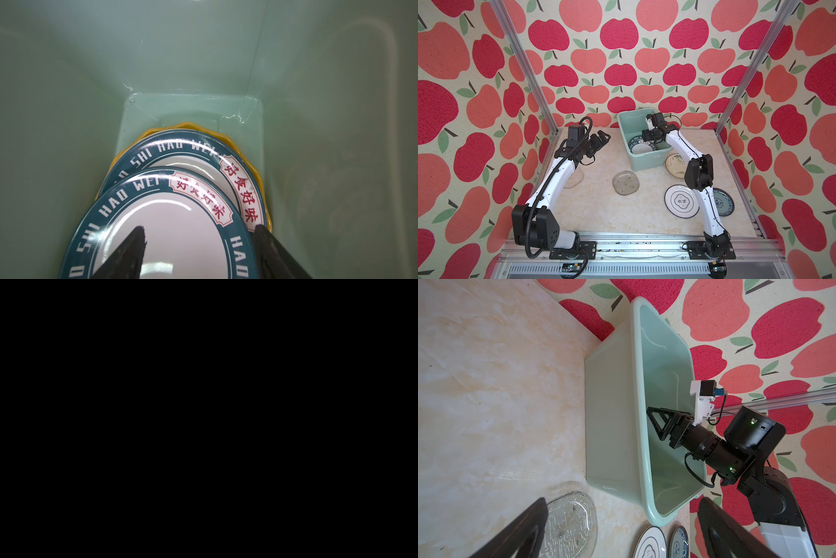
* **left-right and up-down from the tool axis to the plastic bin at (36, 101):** Left 0.132 m, then up 0.053 m
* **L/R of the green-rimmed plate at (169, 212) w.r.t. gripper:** Left
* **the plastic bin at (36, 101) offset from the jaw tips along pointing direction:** 0.075 m
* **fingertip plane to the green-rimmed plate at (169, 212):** 0.063 m
